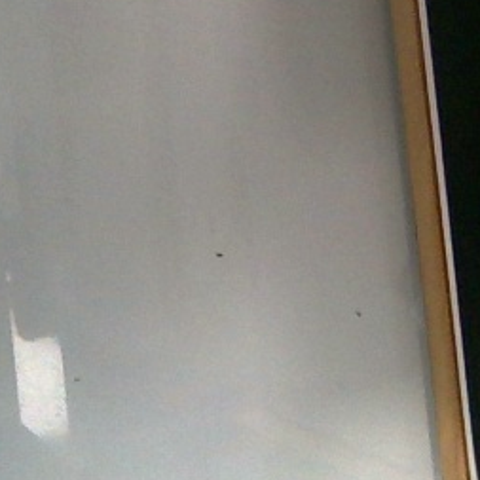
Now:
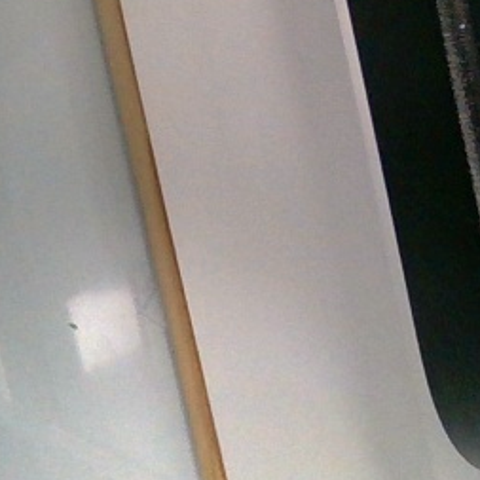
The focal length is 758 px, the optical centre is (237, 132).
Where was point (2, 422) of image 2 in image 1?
[301, 383]
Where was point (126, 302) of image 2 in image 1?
[394, 301]
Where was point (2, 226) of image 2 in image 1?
[315, 222]
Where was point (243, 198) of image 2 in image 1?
out of view
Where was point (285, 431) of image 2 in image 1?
out of view
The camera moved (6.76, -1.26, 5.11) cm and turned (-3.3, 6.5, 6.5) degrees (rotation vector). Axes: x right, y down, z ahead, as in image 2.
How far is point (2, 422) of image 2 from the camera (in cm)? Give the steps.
Match in image 1: (301, 383)
Lens distortion: small
Corrected for the turn = (301, 383) rotated by (3.3, -6.5, -6.5) degrees = (240, 331)
Shift in x = 240 - 2 = 238 px
Pixels from centre = 240 - 237 = 3 px
Depth = (focal length * move right - pixels from centre * move ahead) / shift = (758 * 6.76 - 3 * 5.11) / 238 = (5124.08 - 15.33) / 238 = 5108.75 / 238 = 21.5 cm
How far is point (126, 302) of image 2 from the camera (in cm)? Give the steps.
Match in image 1: (394, 301)
Lens distortion: small
Corrected for the turn = (394, 301) rotated by (3.3, -6.5, -6.5) degrees = (320, 240)
Shift in x = 320 - 126 = 194 px
Pixels from centre = 320 - 237 = 83 px
Depth = (focal length * move right - pixels from centre * move ahead) / shift = (758 * 6.76 - 83 * 5.11) / 194 = (5124.08 - 424.13) / 194 = 4699.95 / 194 = 24.2 cm
